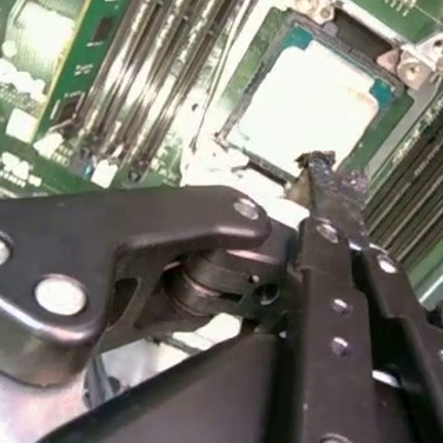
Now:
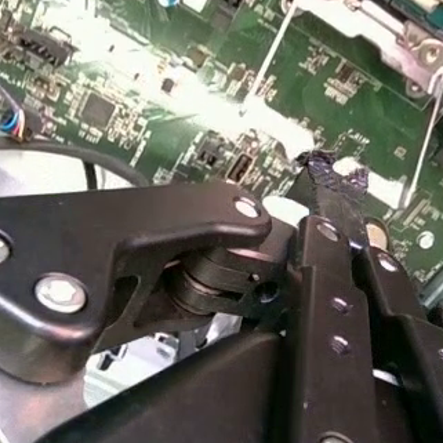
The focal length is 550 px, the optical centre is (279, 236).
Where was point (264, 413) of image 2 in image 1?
on the gripper
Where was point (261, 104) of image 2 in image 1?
hidden
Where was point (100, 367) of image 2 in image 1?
out of view
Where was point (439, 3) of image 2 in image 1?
hidden
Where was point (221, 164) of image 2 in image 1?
hidden
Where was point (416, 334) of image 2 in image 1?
on the gripper
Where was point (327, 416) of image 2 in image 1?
on the gripper
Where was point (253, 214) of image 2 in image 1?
on the gripper
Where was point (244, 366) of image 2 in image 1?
on the gripper
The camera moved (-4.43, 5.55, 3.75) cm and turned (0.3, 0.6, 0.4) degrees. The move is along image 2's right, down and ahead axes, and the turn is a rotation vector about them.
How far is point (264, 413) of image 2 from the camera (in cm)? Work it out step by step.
Same point in image 1: it moves with the camera, so can't triangulate
Depth ≈ 7.3 cm
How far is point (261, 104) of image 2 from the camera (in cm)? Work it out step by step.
Same point in image 1: hidden, so can't triangulate
Depth ≈ 21.3 cm
